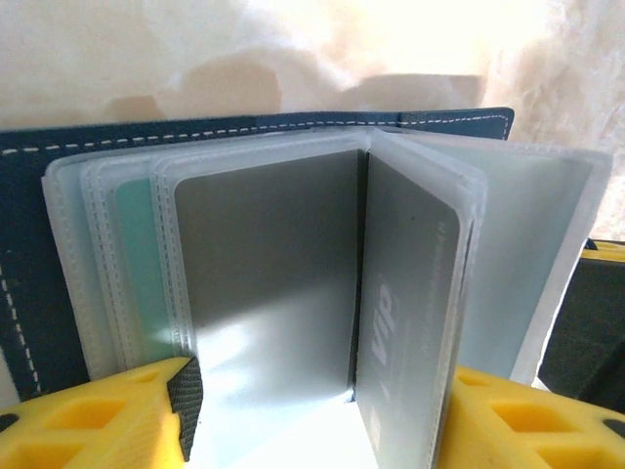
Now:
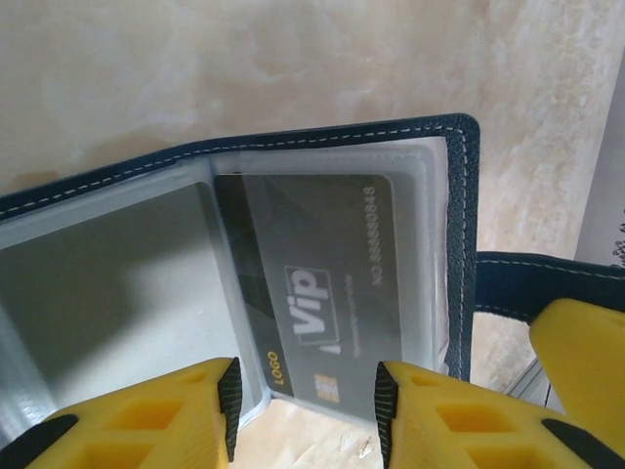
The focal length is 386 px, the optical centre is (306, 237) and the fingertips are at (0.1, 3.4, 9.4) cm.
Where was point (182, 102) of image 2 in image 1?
[289, 24]
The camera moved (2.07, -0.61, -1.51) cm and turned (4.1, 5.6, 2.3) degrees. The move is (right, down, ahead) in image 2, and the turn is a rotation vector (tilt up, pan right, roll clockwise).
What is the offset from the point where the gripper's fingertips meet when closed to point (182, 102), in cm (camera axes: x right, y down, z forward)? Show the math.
In image 1: (289, 24)
Lens distortion: small
Without the rotation = (289, 24) rotated by (-4.1, -5.6, -2.3) degrees = (244, 58)
Shift in x = 244 - 182 = 62 px
Pixels from centre = 244 - 306 = -62 px
Depth = (focal length * move right - pixels from centre * move ahead) / shift = (386 * 2.07 - (-62) * (-1.51)) / 62 = (799.02 - 93.62) / 62 = 705.4 / 62 = 11.4 cm
Right of the camera = (x - centre x) * depth / focal length = (182 - 306) * 11.4 / 386 = -3.7 cm
Down from the camera = (y - centre y) * depth / focal length = (102 - 237) * 11.4 / 386 = -4.0 cm
From the fingertips = (right, down, depth) - fingertips = (-3.7, -4.0, 11.4) - (0.1, 3.4, 9.4) = (-3.8, -7.4, 2.0) cm
Between the fingers? no
